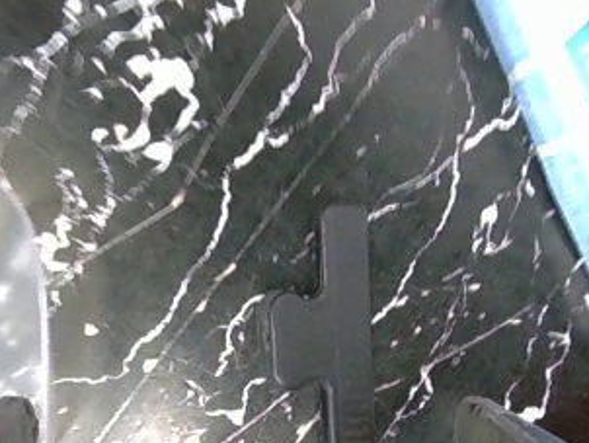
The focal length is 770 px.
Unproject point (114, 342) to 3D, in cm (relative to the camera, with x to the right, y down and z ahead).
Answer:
(-7.1, 4.7, 29.3)

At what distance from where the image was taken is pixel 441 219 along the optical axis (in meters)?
0.306

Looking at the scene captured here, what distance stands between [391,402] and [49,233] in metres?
0.150

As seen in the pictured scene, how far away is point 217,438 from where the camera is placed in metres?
0.293

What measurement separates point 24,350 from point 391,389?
14.4 cm

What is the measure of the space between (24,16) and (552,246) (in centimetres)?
22.5

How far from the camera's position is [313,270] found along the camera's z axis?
0.987ft

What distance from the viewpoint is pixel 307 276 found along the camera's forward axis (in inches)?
11.83

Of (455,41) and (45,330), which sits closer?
(45,330)

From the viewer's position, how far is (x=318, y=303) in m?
0.297

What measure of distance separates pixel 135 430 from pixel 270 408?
0.054 metres

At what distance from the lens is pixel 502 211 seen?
0.308 metres

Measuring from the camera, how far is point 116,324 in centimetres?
29.4

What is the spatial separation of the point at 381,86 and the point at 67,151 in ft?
0.409

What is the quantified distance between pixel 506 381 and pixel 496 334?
19 millimetres

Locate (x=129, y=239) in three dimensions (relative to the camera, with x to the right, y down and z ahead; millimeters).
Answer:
(-64, 7, 297)

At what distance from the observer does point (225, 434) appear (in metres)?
0.293

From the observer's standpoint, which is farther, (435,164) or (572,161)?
(435,164)

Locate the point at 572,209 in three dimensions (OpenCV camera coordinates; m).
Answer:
(0.105, -0.004, 0.297)

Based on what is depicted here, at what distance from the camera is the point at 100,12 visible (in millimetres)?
304
